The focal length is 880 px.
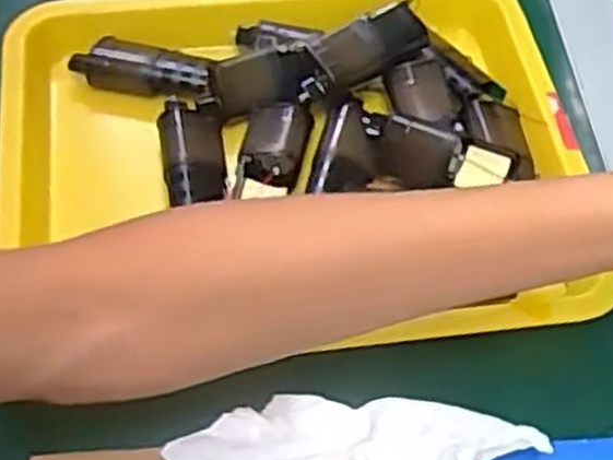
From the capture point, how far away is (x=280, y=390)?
17.51 inches

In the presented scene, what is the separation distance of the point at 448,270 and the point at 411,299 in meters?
0.023

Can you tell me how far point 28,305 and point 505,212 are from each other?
18.2cm

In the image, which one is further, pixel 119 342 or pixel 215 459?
pixel 215 459

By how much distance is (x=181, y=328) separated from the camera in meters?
0.342

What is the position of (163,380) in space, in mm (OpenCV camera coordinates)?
(-59, 62, 361)

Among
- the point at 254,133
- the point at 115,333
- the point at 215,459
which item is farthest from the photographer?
the point at 254,133

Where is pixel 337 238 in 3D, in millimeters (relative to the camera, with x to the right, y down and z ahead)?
(12, 3, 342)

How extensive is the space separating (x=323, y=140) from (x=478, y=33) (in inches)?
6.19

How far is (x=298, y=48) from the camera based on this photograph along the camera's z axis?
54.9 centimetres

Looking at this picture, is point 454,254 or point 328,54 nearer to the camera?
point 454,254

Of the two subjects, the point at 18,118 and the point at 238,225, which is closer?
the point at 238,225

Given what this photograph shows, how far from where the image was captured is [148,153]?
56.2cm

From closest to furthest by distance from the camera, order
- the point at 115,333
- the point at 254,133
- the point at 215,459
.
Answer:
the point at 115,333 → the point at 215,459 → the point at 254,133

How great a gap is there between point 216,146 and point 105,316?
21.7 cm

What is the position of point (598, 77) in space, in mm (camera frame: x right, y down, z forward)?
(247, -129, 749)

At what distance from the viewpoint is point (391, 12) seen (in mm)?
559

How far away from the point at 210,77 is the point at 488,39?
0.648 ft

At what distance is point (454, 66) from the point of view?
0.554 m

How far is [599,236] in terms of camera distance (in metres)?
0.337

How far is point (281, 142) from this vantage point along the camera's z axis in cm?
51.0

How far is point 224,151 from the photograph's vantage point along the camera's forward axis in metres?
0.536

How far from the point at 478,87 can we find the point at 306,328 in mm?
259
